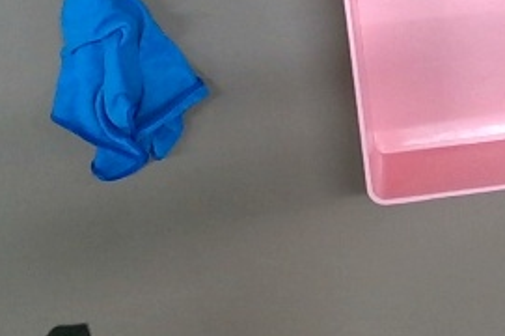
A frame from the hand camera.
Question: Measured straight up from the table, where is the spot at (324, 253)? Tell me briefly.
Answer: Its height is 0.0cm.

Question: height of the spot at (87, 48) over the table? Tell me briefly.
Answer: Its height is 4.4cm.

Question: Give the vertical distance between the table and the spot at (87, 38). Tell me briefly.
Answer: Its height is 4.5cm.

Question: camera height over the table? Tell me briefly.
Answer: The camera is at 62.0cm.

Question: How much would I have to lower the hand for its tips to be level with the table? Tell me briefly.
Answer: The drop is 46.9cm.

